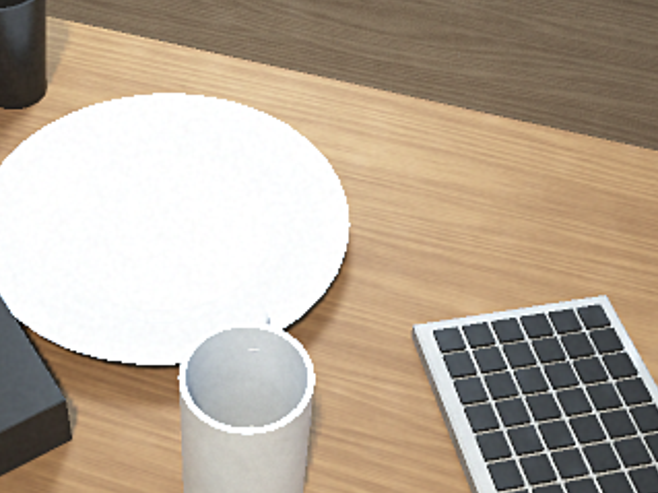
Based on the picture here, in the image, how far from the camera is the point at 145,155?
0.80 metres

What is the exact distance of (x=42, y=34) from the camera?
797 millimetres

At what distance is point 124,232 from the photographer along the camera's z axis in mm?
750

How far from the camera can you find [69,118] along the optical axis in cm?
80.3

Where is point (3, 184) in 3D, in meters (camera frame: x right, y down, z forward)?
(-0.224, -0.042, 0.755)

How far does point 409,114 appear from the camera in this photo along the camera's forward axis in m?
0.86

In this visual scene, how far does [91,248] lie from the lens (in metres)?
0.74

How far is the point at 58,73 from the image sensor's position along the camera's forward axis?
864 millimetres

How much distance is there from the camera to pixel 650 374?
2.323 ft

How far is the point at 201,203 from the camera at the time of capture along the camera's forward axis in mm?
774
